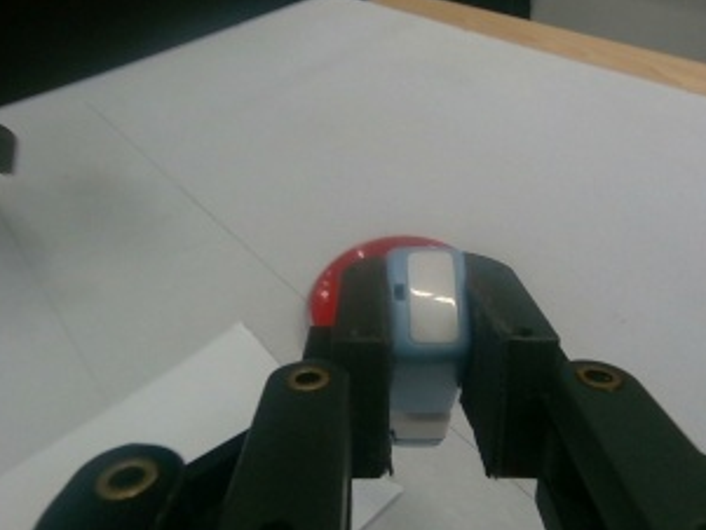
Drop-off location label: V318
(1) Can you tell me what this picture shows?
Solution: A dark gripper holds a small light blue and white object above a white surface, with a round red item behind it and a sheet of white paper nearby.
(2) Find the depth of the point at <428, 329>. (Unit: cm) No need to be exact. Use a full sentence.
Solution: The camera sees the point at <428, 329> at a depth of 9 cm.
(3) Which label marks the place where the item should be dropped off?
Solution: V318
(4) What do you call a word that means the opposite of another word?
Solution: An antonym
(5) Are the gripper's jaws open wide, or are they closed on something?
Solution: Closed on an object
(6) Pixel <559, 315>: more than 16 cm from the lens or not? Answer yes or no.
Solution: yes
